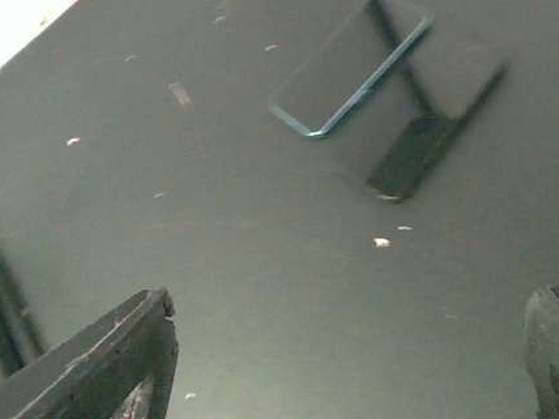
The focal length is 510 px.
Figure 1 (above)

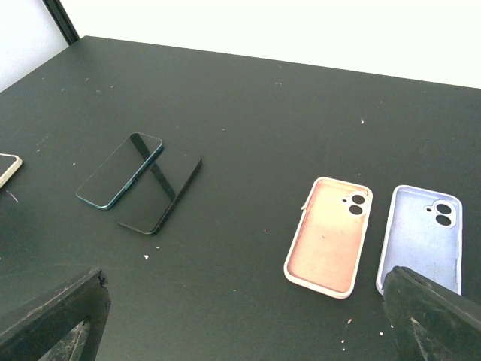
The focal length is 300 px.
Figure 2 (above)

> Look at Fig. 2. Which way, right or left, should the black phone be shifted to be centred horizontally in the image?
Right.
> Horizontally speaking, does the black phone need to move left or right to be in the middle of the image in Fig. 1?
Left.
